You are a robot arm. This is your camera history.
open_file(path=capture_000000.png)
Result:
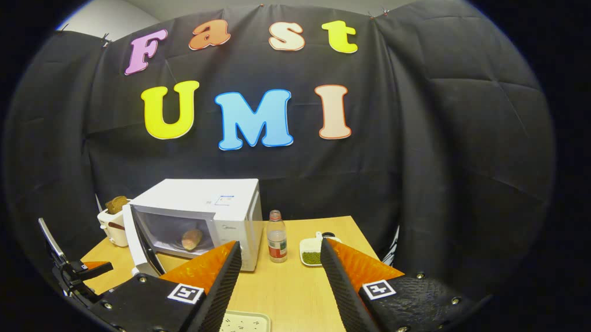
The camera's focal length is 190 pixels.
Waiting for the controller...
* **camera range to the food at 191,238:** 48.9 cm
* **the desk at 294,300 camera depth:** 37.1 cm
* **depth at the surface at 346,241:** 63.6 cm
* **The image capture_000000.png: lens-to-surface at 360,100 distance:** 84.0 cm
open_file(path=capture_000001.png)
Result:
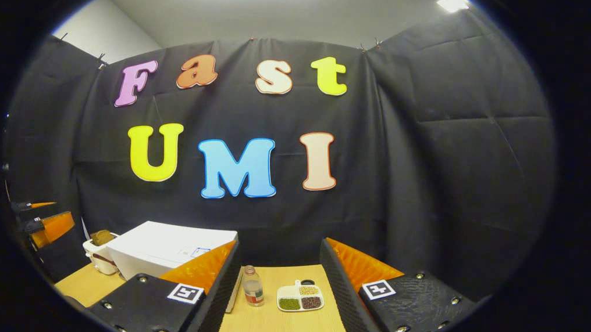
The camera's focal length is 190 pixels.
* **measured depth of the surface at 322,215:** 85.3 cm
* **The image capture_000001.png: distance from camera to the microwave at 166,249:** 40.0 cm
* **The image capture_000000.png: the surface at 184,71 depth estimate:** 69.7 cm
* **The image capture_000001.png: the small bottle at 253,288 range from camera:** 41.6 cm
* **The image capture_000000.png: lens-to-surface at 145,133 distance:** 71.5 cm
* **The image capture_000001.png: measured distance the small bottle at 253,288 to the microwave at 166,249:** 28.8 cm
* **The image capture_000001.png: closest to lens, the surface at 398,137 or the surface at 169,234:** the surface at 169,234
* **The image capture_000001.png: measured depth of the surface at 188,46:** 75.1 cm
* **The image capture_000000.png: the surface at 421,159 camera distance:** 67.8 cm
